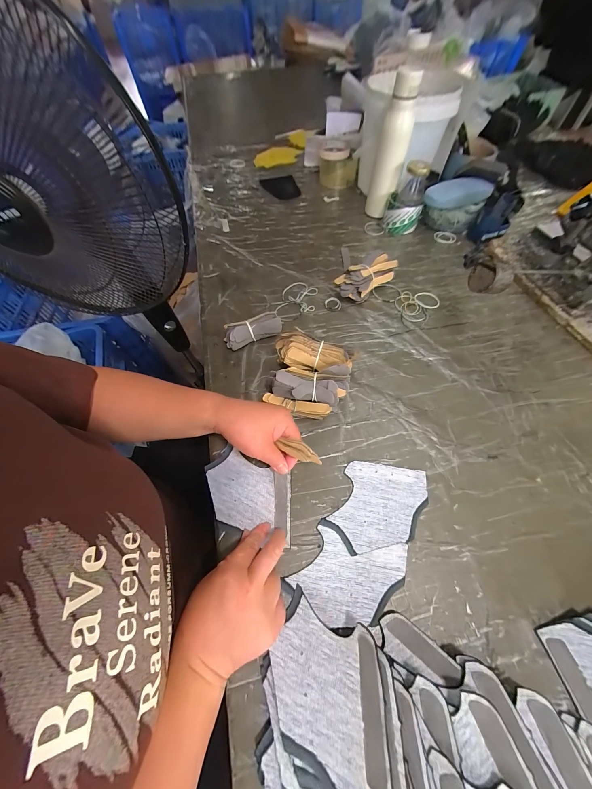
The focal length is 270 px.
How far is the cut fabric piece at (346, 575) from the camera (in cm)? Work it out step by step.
Opposite edges: (394, 544), (341, 627)
Real span: about 11.2 cm
Apparent span = sqrt((394 - 341)^2 + (627 - 544)^2) = 98 px
Depth = focal length * real span / apparent span = 270 * 11.2 / 98 = 30.9 cm
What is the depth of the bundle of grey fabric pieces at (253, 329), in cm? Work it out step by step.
Opposite edges: (224, 340), (281, 319)
Real span: about 10.7 cm
Apparent span = sqrt((281 - 224)^2 + (340 - 319)^2) = 61 px
Depth = focal length * real span / apparent span = 270 * 10.7 / 61 = 47.4 cm
